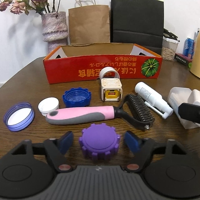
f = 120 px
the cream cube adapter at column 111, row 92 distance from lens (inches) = 8.8
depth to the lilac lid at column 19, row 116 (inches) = 7.4
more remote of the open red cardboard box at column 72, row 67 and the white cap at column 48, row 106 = open red cardboard box
